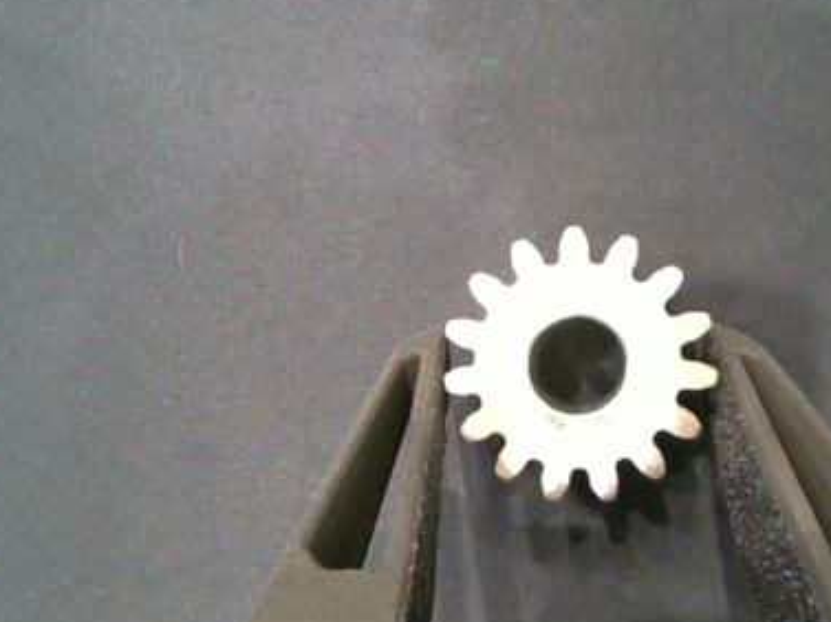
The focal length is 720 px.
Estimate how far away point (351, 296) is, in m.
0.139
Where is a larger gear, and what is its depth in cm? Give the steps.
Pixel: (534, 371)
Edges: (581, 232), (581, 468)
Size in pixels = 468 − 232 = 236 px
Real size ≈ 3.5 cm
Distance = focal length × real size ÷ size in pixels = 720 × 3.5 ÷ 236 = 10.7 cm
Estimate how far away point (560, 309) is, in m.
0.107
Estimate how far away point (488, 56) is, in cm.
13.5
